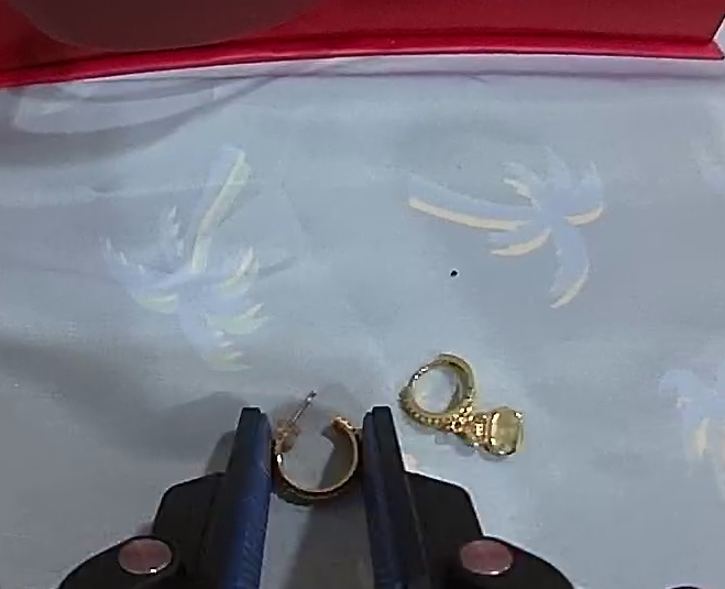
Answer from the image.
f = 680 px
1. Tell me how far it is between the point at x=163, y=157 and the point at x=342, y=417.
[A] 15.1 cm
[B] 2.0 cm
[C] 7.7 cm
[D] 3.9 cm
C
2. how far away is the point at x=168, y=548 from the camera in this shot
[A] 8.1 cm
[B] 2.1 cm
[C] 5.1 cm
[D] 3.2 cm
A
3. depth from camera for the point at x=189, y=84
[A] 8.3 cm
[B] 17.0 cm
B
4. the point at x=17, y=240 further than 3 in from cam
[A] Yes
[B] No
A
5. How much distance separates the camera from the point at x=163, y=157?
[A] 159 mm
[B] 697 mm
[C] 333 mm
A
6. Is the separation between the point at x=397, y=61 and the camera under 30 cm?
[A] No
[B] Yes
B
